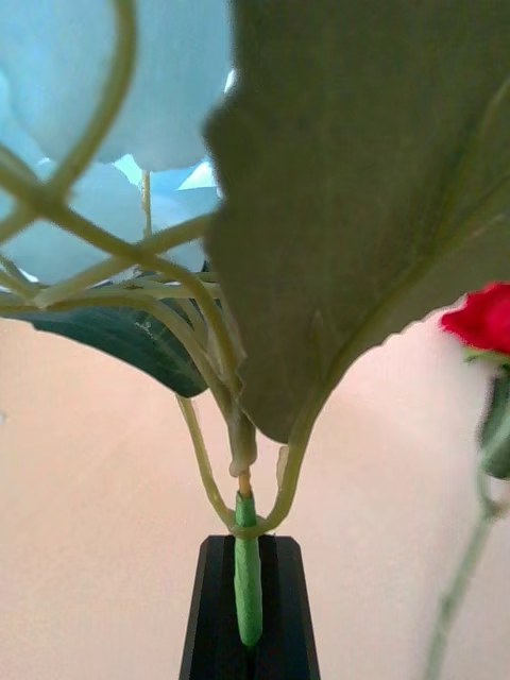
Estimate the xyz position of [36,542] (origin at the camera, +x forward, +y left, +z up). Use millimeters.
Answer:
(250, 131, -123)

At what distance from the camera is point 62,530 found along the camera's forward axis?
0.250m

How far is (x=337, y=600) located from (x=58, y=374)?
8.47 inches

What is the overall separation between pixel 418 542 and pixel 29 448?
0.788 ft

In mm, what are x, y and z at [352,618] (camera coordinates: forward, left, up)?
(243, -59, -165)

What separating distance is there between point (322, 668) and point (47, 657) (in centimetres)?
16.4

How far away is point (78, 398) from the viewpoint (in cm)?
25.3

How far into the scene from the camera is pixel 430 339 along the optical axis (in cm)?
25.0

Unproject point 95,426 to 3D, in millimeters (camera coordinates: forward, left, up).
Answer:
(252, 96, -52)

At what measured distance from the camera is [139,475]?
0.821 feet

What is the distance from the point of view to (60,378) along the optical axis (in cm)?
25.4

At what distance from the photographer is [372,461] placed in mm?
247

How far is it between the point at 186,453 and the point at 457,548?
0.558 feet

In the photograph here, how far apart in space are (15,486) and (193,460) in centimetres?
11.1

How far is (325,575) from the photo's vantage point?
245mm

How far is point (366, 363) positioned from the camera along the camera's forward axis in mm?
250

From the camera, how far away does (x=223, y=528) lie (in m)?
0.246

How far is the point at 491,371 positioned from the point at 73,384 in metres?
0.252
